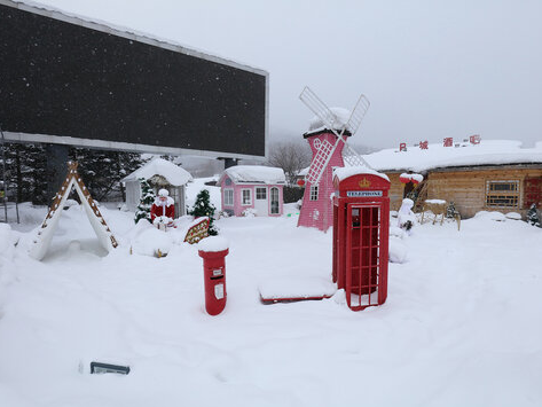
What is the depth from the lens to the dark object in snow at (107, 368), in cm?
255.5
